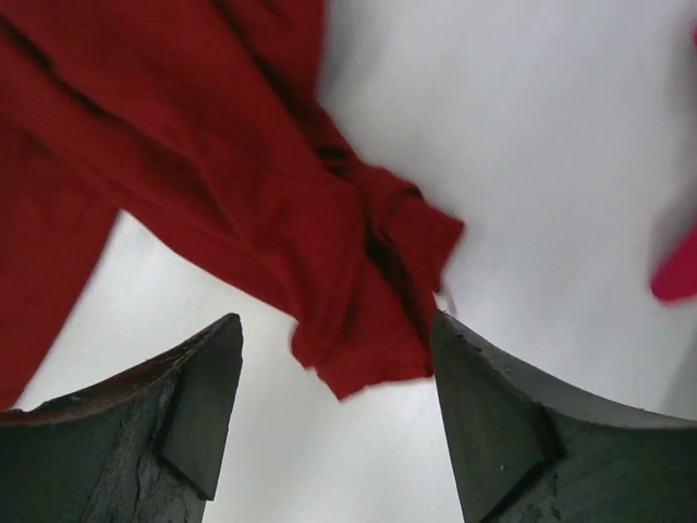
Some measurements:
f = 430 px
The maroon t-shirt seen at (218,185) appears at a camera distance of 22 cm.
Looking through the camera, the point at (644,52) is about 23 cm away.
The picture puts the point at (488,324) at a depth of 26 cm.
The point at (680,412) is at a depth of 26 cm.
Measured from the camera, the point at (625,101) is 24 cm away.
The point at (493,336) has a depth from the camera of 26 cm.
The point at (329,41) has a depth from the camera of 25 cm.
